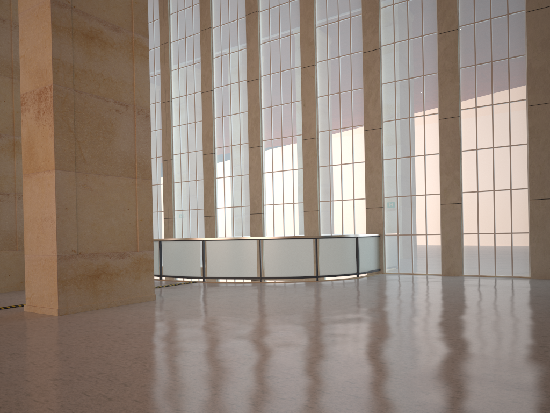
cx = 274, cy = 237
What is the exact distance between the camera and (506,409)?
4.91 m

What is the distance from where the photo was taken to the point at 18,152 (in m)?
17.3

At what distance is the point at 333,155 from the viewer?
73.9 ft

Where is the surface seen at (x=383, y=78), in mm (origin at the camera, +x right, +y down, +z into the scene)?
(4822, -7037, 21073)

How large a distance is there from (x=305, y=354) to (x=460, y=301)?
6.66 metres

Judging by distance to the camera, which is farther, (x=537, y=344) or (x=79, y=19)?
(x=79, y=19)

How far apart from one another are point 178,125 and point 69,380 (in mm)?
23828

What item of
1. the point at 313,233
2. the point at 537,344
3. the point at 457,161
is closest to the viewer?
the point at 537,344

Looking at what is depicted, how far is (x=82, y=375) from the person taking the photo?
21.1ft

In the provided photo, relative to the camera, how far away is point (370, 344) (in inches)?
309

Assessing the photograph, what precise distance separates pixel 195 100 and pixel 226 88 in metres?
2.39

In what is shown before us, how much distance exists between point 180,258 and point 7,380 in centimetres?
1330

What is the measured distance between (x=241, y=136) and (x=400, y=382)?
69.9 ft

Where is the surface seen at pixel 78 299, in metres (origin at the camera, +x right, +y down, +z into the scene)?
(-4.93, 1.56, 11.94)

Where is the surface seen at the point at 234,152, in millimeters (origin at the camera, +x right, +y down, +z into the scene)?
(-2211, -4643, 25917)

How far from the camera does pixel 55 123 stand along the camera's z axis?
11.5 m

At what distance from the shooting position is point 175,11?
28.2 meters

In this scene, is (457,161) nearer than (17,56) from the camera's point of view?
No

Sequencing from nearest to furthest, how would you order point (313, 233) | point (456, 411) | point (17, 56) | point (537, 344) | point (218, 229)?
point (456, 411), point (537, 344), point (17, 56), point (313, 233), point (218, 229)

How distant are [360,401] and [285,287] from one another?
11339mm

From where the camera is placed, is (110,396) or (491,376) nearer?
(110,396)

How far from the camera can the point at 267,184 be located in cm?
2470

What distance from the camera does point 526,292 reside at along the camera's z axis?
45.8 ft
